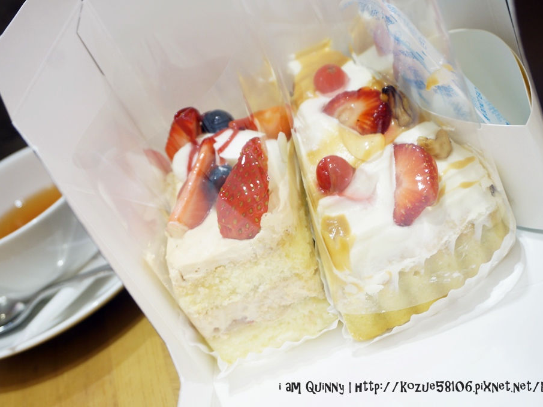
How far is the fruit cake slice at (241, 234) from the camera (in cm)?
26.8
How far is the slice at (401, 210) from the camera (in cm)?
28.0
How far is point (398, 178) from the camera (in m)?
0.252
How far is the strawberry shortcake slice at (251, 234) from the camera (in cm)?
26.8
